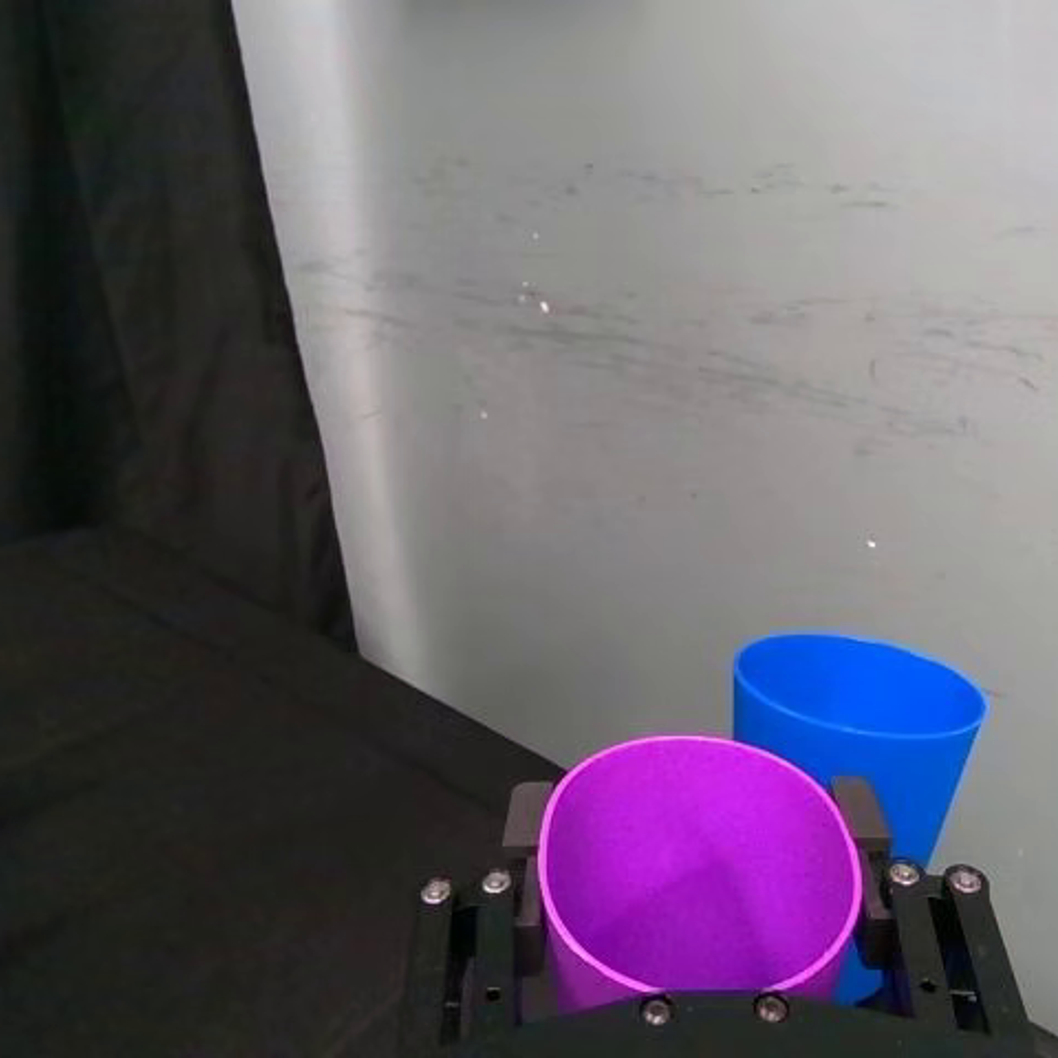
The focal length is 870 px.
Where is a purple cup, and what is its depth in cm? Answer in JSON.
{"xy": [695, 904], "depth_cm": 17.2}
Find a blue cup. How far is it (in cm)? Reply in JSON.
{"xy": [860, 706], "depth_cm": 26.8}
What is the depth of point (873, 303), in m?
0.585
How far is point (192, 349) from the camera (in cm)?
81.8
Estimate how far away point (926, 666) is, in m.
0.256
